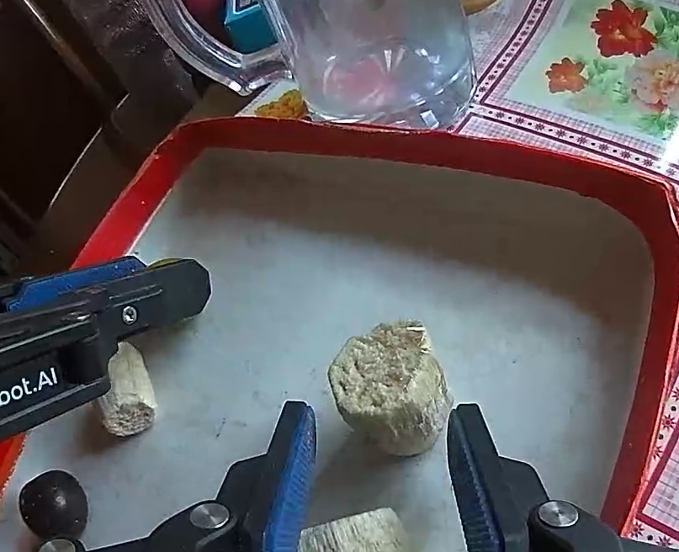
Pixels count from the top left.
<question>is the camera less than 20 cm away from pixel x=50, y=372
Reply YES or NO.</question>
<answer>YES.</answer>
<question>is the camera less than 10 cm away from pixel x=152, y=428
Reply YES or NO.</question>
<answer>NO.</answer>
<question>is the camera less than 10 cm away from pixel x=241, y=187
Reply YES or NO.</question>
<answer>NO.</answer>
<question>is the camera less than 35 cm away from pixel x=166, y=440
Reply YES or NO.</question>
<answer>YES.</answer>
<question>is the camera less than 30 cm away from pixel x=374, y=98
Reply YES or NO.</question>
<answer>YES.</answer>
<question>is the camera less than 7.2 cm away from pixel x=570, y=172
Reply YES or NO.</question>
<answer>NO.</answer>
